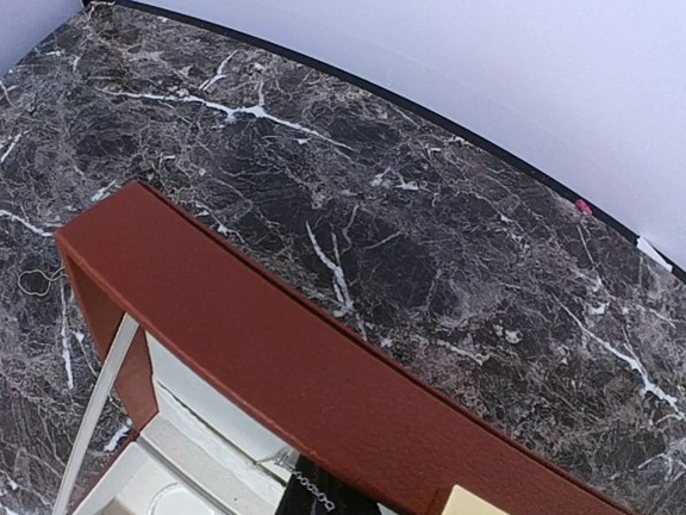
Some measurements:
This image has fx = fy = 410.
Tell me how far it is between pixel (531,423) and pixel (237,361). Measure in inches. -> 11.7 inches
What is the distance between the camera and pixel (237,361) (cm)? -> 7.4 centimeters
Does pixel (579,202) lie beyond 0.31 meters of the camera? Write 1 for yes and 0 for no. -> 1
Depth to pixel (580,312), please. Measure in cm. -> 33.2 centimeters
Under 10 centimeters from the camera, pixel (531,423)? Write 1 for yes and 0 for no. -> 0
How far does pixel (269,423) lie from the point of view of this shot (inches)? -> 2.7 inches
